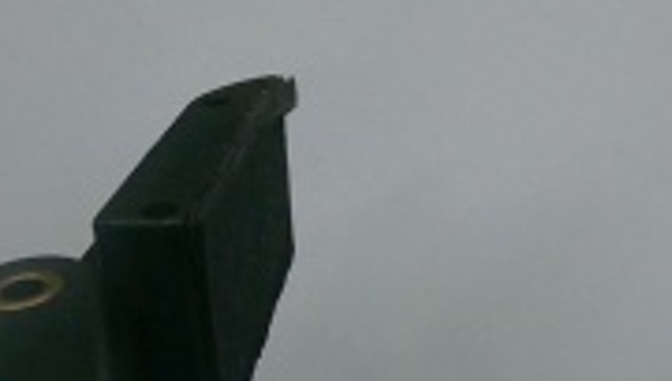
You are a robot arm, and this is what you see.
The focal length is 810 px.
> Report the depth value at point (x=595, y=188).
0.214 meters
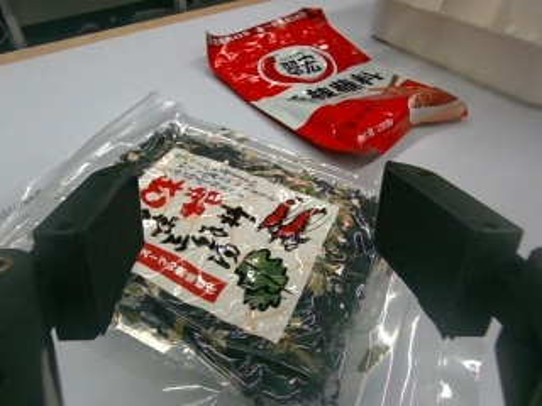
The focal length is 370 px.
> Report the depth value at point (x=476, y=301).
0.085 meters
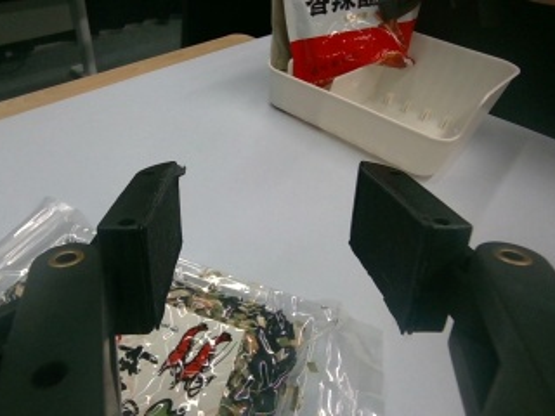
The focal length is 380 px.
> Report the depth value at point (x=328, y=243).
0.309 meters
